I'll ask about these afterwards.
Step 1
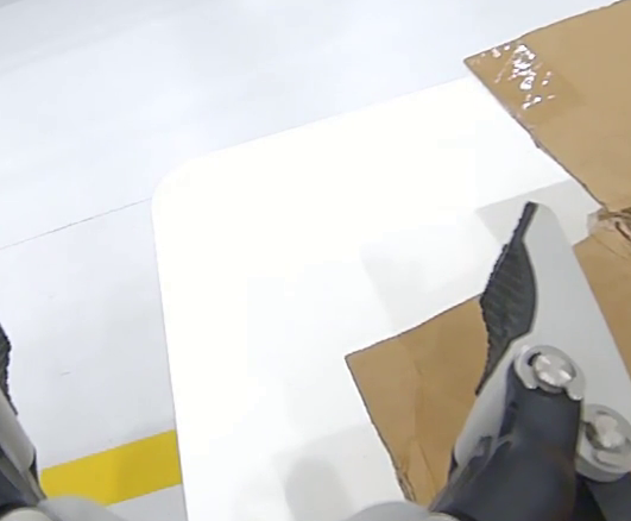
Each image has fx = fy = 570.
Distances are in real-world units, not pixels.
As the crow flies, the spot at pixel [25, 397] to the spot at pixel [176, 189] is 3.0 feet.
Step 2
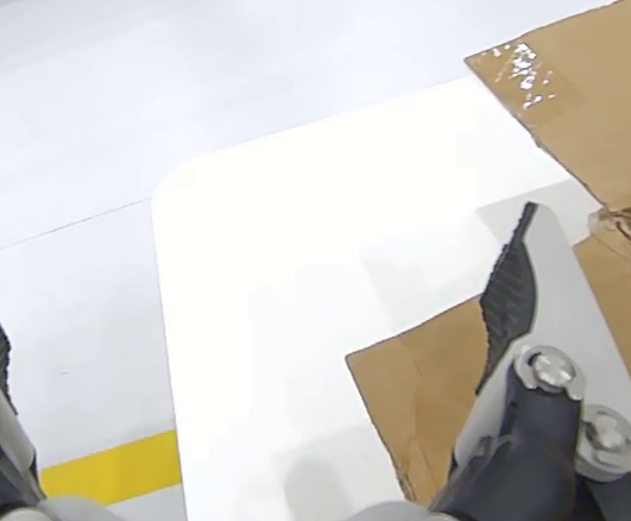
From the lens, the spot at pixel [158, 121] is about 5.2 feet away.
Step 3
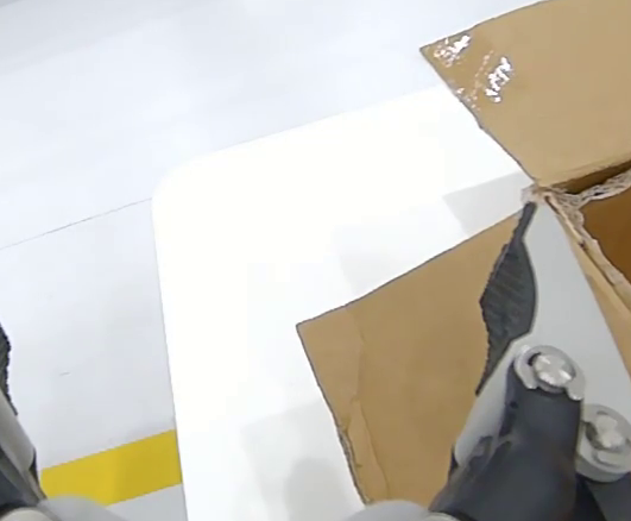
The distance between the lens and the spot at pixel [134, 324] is 4.1 feet.
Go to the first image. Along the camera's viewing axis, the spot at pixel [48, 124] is 5.4 feet out.
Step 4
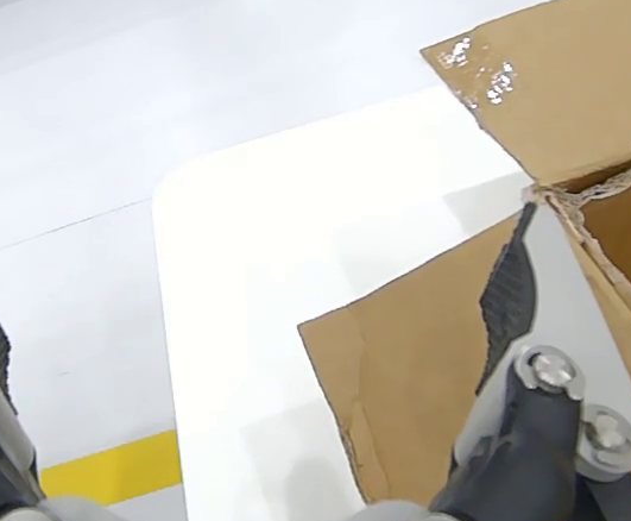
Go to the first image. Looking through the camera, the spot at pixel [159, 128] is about 5.1 feet away.
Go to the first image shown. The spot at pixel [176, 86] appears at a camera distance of 5.4 feet.
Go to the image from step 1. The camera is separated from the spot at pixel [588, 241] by 0.8 feet.
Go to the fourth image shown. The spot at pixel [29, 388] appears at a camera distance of 3.8 feet.
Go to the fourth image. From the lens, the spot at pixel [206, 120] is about 5.1 feet away.
